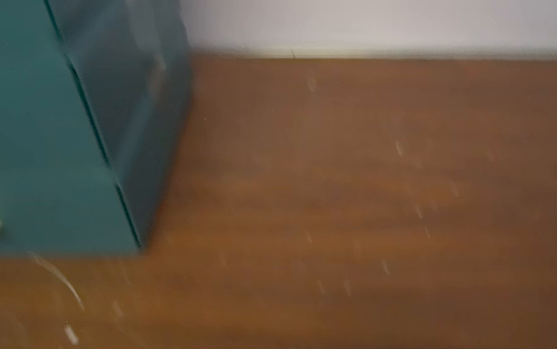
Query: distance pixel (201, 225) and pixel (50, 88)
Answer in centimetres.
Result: About 16.3 cm.
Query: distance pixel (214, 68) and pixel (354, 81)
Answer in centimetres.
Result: About 17.5 cm.
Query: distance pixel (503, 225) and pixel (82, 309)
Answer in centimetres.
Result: About 31.6 cm.
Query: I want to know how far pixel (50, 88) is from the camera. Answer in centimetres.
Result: About 20.2 cm.
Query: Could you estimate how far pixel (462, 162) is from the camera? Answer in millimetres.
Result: About 387 mm.
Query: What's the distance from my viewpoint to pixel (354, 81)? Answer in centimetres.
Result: About 49.1 cm.
